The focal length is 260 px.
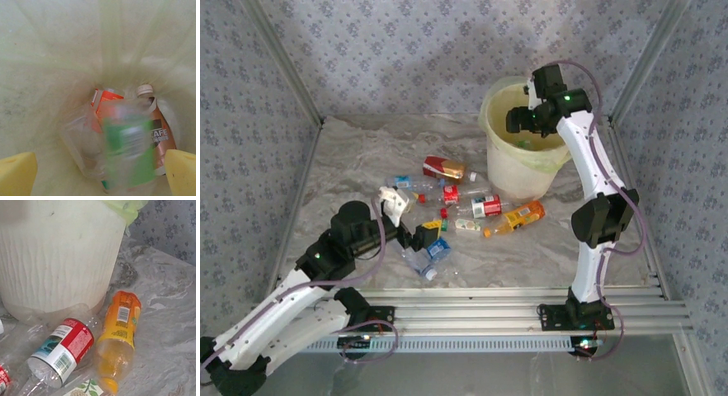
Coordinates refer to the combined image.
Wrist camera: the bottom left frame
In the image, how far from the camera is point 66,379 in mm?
370

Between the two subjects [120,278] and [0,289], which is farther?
[120,278]

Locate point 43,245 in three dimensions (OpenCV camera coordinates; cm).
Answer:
(-7.4, -7.1, 34.5)

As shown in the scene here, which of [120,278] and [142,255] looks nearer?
[120,278]

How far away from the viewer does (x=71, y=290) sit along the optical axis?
1.359ft

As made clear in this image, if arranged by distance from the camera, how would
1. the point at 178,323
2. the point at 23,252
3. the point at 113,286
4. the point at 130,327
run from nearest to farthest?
the point at 23,252 → the point at 130,327 → the point at 178,323 → the point at 113,286

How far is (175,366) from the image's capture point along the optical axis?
1.483 ft

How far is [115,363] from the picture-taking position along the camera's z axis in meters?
0.39

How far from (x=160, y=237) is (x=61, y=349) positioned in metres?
0.59

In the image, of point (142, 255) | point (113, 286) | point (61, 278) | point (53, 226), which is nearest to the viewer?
point (53, 226)

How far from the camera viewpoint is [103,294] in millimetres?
498

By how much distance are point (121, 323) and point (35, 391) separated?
0.17m

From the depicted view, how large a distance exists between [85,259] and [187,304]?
0.31 metres

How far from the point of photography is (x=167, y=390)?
41.4cm

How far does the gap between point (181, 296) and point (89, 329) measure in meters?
0.29

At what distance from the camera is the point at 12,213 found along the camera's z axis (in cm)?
32.3

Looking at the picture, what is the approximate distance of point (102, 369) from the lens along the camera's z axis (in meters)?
0.39

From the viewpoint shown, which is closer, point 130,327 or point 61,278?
point 61,278

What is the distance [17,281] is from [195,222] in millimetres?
562

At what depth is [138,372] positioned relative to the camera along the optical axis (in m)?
0.43

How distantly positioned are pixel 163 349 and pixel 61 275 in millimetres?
236

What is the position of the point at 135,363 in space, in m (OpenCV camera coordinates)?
(0.065, 0.114, 0.446)

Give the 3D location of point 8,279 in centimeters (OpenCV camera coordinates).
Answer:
(-14.9, -3.1, 41.8)
